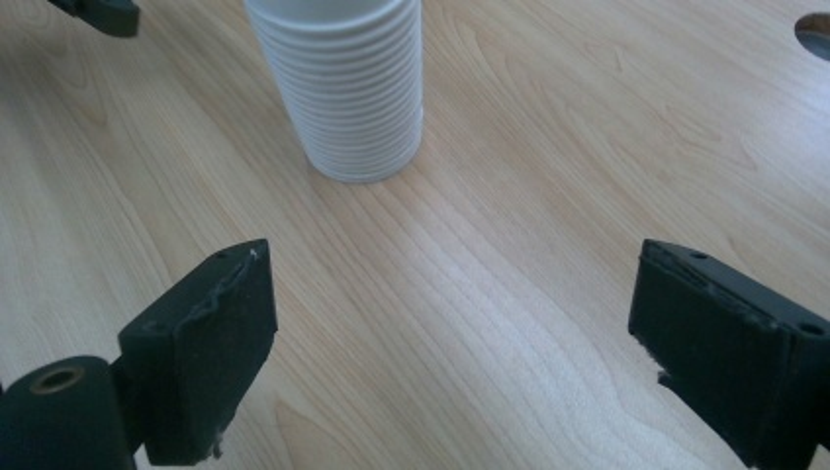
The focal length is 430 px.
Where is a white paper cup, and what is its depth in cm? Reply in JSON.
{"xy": [341, 44], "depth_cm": 15.7}
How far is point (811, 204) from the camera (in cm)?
23.2
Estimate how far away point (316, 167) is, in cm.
24.9
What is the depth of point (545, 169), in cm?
24.5
